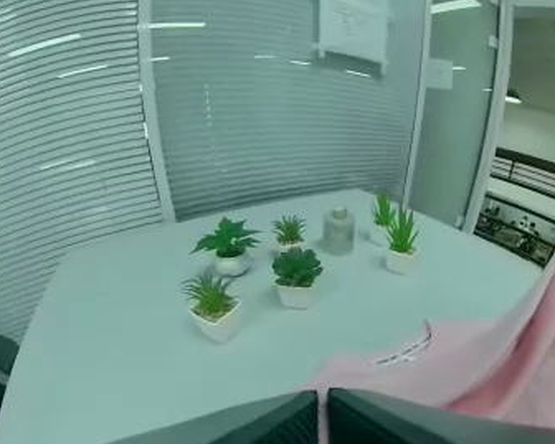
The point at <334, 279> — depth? 16.5 in.
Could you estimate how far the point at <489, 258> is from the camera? 17.8 in.
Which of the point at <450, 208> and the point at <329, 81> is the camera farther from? The point at <450, 208>.
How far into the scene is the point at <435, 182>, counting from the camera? 61.9 in.
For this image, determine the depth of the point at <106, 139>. 24.9 in.
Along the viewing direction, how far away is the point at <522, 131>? 138.9 in.
